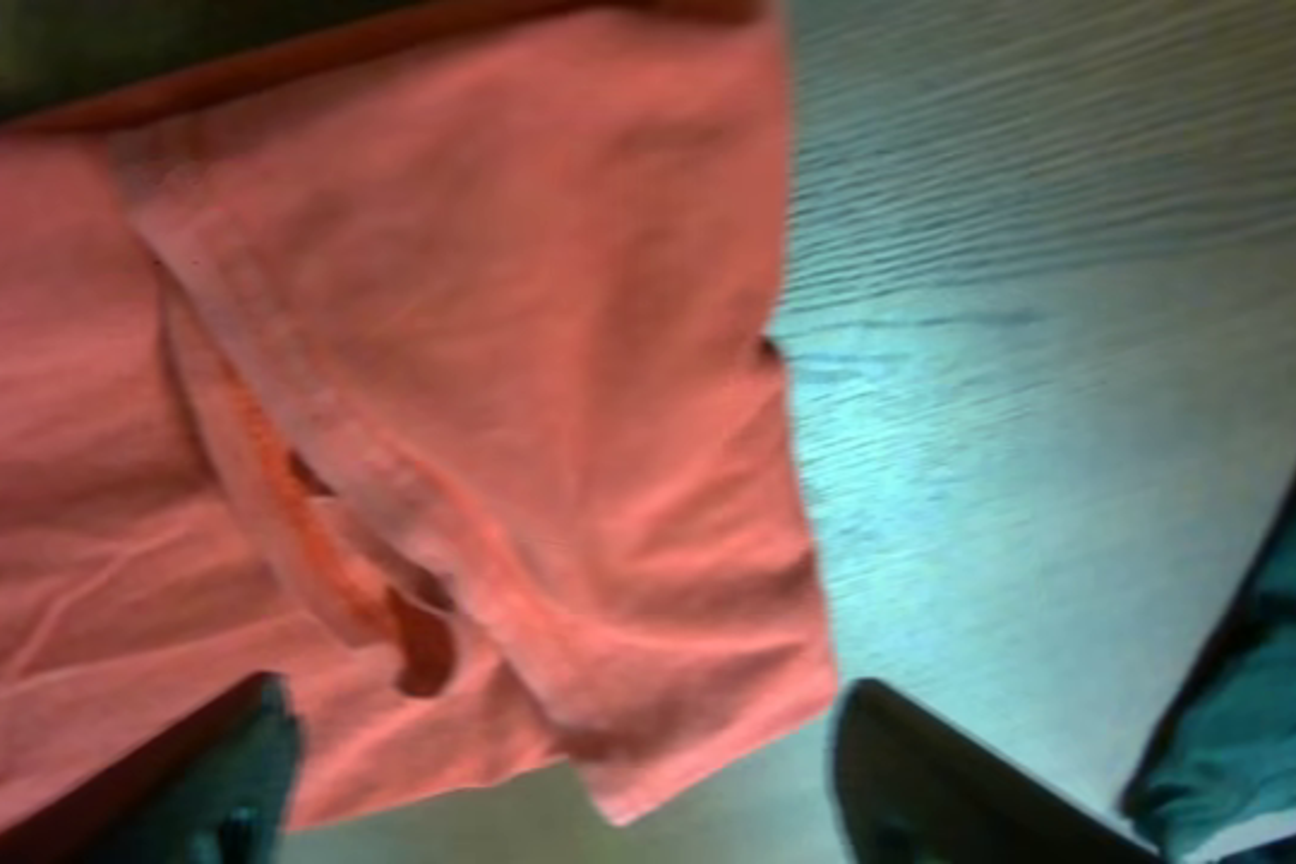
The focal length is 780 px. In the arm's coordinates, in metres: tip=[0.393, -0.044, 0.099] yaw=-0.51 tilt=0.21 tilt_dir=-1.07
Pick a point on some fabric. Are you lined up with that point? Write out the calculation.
Fabric: pixel (294, 370)
Where the gripper would land: (491, 383)
Error right in the picture ≈ -0.041 m
Error up in the picture ≈ 0.005 m
Picture right, in the arm's axes = (cos(yaw), sin(yaw)) = (cos(-0.51), sin(-0.51)) = (0.873, -0.488)
Picture up, in the arm's axes = (-sin(yaw), cos(yaw)) = (0.488, 0.873)
Move = error right × picture right + error up × picture up = -0.041 × (0.873, -0.488) + 0.005 × (0.488, 0.873) = (-0.033, 0.024) m
Goal = tip + move = (0.393, -0.044) + (-0.033, 0.024) = (0.360, -0.020) m
Distance to move = √((-0.033)² + 0.024²) = 0.041 m
Lined up (within 0.02 m)? 0.041 ≥ 0.02, so no
